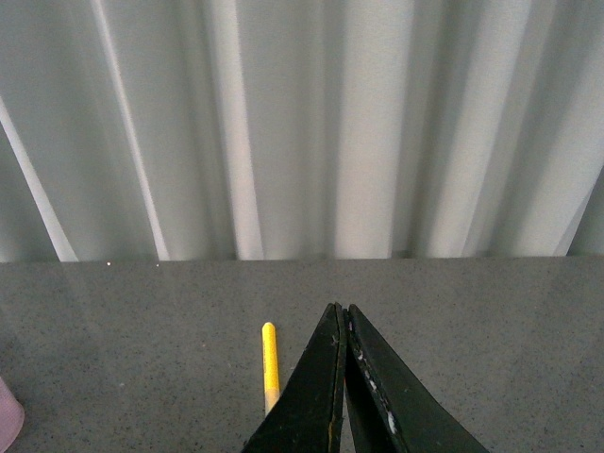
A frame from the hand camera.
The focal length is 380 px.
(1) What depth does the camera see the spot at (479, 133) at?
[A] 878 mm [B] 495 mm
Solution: B
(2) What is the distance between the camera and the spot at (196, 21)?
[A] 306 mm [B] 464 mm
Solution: B
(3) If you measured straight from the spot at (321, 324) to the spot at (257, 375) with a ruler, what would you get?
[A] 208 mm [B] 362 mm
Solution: B
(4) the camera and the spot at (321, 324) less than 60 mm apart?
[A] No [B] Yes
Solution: A
